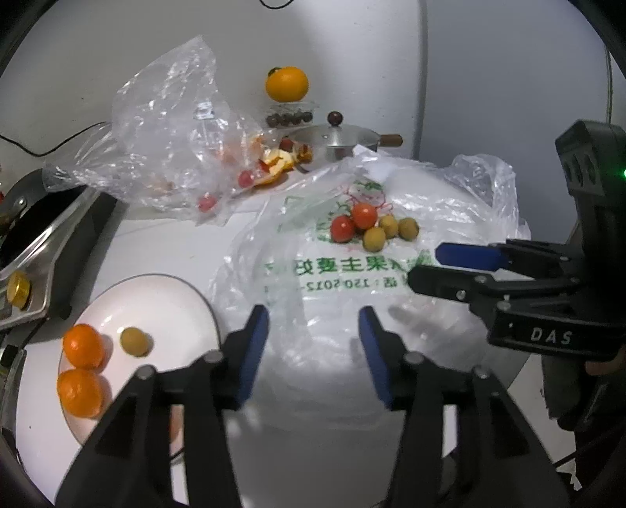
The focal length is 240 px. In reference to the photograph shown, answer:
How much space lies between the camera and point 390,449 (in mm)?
110

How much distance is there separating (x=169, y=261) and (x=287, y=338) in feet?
0.591

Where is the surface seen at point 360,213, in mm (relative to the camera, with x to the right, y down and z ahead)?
(51, -41, 245)

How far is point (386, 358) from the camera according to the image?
7.6 cm

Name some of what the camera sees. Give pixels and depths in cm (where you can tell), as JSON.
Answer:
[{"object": "white plate", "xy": [172, 297], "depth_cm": 18.3}, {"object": "crumpled clear bag", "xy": [164, 129]}, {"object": "lidded pot", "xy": [337, 141], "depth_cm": 37.3}, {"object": "large orange", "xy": [286, 83], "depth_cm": 41.8}, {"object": "counter", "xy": [164, 250], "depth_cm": 26.8}]

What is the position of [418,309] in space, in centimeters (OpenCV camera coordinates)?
(9.5, 5.1, 19.5)

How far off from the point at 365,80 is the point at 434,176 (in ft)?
1.862

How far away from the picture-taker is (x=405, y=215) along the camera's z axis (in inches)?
10.82

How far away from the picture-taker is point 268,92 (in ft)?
1.455

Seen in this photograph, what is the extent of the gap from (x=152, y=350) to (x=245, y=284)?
0.108 meters

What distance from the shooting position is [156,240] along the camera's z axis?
11.26 inches

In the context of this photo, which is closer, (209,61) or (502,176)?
(502,176)

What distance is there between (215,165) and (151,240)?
0.142 meters

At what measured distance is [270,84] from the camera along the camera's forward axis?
42.8 cm

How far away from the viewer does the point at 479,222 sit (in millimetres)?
234

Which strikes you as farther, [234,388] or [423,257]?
[423,257]

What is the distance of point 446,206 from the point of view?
257 millimetres
